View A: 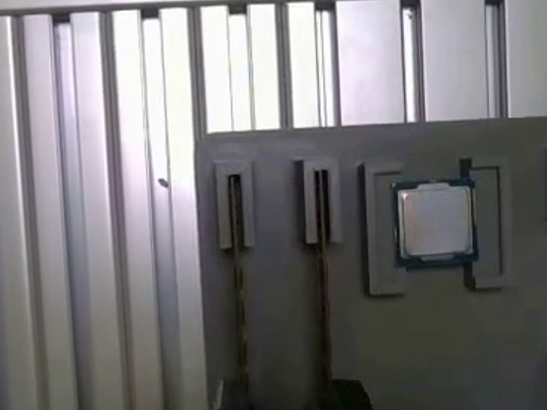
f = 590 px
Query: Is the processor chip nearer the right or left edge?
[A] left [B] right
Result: B
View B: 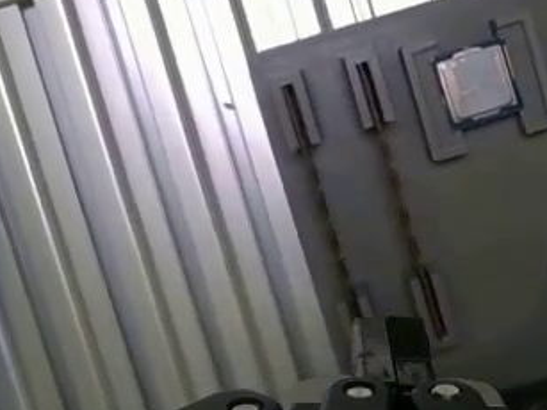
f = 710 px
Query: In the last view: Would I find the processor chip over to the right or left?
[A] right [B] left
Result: A
